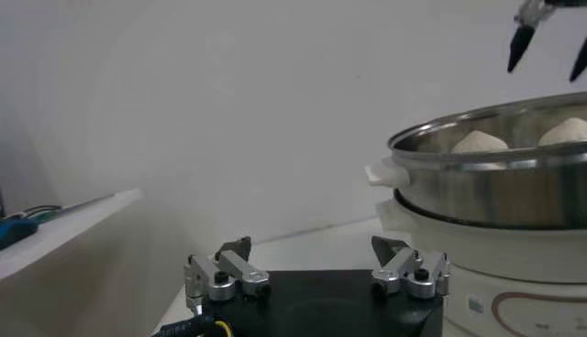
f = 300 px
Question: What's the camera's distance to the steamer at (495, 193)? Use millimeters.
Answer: 262

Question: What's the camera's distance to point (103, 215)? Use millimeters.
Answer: 499

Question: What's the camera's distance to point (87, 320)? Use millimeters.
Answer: 806

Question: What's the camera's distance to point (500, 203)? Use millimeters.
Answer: 262

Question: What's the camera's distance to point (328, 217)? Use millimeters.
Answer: 723

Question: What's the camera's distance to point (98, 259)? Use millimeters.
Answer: 765

